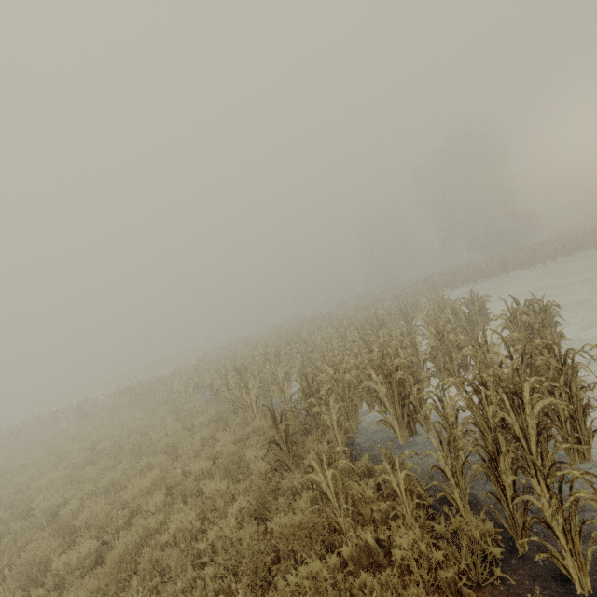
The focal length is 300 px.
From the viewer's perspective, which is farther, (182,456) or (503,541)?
(182,456)

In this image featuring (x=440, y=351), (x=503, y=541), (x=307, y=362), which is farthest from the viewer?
(x=307, y=362)

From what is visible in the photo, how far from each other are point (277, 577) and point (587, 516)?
4.00 m

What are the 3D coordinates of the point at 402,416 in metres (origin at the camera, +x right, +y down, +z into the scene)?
(2.31, 2.62, 6.62)

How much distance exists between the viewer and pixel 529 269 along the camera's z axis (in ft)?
85.7

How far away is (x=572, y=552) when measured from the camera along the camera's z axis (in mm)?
2957

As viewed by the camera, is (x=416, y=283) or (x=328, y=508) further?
(x=416, y=283)

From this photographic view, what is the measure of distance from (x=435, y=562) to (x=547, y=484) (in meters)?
1.50

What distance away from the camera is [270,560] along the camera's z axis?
4.08 metres

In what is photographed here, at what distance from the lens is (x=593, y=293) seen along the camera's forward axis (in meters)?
13.4

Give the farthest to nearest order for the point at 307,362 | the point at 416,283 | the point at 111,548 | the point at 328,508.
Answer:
the point at 416,283 > the point at 307,362 > the point at 111,548 > the point at 328,508

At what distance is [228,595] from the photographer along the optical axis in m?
4.11

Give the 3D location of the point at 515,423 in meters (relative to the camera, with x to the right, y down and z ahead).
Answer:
(2.99, 1.73, 4.11)

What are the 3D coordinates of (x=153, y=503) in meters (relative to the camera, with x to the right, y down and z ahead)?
(-3.08, 4.35, 6.34)

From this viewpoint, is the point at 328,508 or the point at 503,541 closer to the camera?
the point at 503,541

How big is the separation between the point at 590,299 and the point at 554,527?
549 inches

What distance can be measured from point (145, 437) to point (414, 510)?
38.2 ft

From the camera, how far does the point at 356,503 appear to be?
465cm

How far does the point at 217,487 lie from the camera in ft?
20.0

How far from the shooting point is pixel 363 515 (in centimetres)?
471
